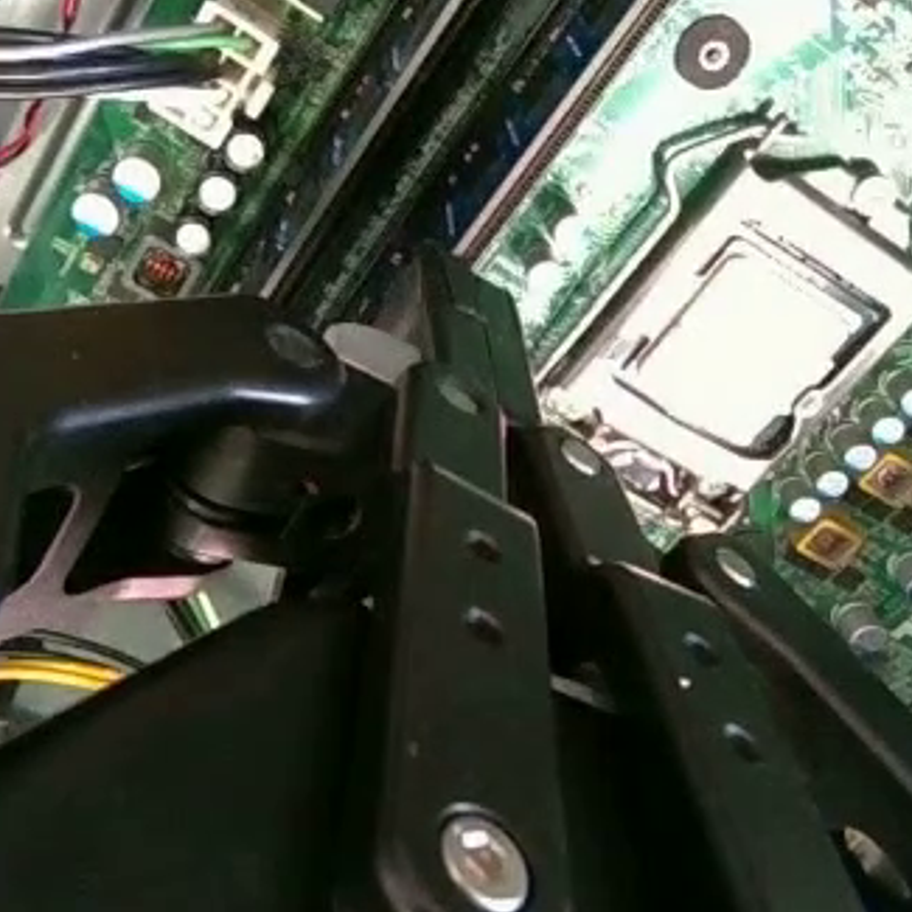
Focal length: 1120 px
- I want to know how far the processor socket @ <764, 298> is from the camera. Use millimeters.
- 195 mm
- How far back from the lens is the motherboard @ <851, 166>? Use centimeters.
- 18.6 cm
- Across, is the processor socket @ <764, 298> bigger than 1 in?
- yes
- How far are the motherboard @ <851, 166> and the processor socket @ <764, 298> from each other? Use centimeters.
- 2.6 cm
